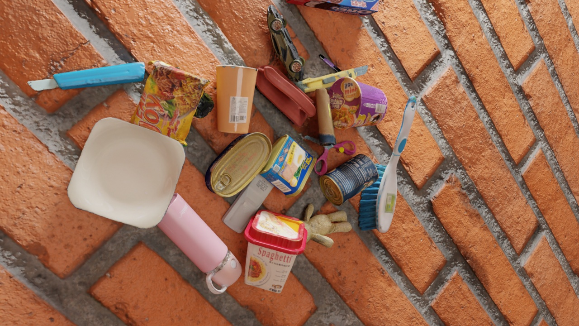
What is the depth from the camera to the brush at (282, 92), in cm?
83.3
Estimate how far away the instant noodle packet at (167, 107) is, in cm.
72.3
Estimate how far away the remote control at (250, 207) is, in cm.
83.6
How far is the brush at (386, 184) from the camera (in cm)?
94.3
